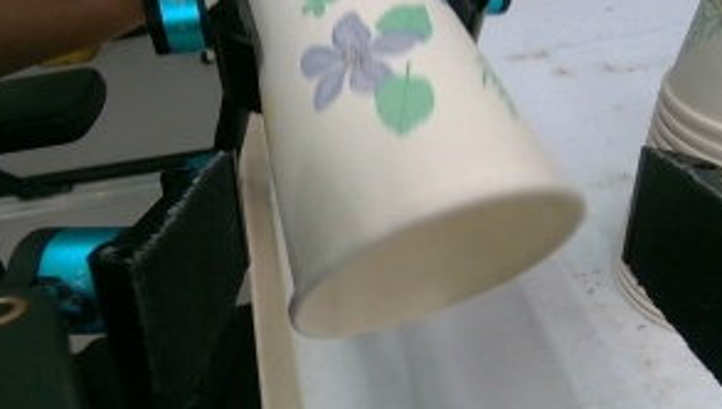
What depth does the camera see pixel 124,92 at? Depth: 186.4cm.
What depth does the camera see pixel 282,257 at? Depth: 29.4cm.
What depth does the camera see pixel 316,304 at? Depth: 10.3cm.
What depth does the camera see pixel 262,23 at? Depth: 12.5cm.
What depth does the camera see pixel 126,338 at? Depth: 7.2cm.
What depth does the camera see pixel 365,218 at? Depth: 8.9cm.
